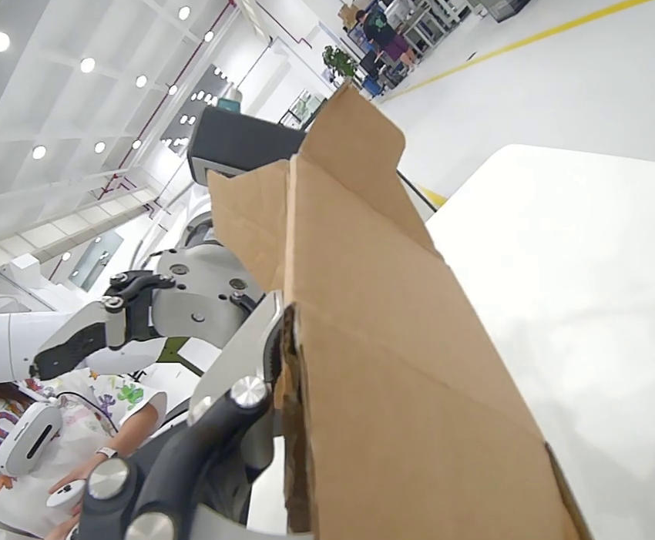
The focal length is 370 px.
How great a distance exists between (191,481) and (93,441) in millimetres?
909

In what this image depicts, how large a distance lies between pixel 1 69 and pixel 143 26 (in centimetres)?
189.1

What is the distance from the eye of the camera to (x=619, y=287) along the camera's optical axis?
0.887 feet

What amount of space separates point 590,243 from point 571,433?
0.539 ft

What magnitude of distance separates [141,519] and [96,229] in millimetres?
6425

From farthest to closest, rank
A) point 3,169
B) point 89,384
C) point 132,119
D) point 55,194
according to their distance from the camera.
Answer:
point 132,119 → point 55,194 → point 3,169 → point 89,384

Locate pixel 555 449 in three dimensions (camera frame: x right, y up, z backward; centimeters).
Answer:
(14.9, -11.6, -23.5)

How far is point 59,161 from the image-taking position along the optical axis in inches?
198.28

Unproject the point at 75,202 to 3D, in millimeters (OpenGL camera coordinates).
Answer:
(-3955, 1083, -5544)

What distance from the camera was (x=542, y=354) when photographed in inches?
11.32

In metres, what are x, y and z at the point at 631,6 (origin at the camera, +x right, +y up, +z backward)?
(1.193, 1.035, -1.398)

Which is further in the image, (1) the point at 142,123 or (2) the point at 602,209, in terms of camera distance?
(1) the point at 142,123

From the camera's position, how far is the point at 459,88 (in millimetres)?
2356

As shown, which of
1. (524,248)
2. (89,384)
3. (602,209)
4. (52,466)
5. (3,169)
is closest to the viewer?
(602,209)

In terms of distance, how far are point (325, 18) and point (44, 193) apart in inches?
176.99

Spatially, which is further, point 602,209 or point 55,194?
point 55,194

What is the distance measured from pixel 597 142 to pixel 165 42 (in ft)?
19.430

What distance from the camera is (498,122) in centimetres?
168.6

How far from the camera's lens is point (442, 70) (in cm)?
282.6

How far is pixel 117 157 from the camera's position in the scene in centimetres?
592.1

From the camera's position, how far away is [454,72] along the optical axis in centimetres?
260.1

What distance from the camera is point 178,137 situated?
580.2 cm
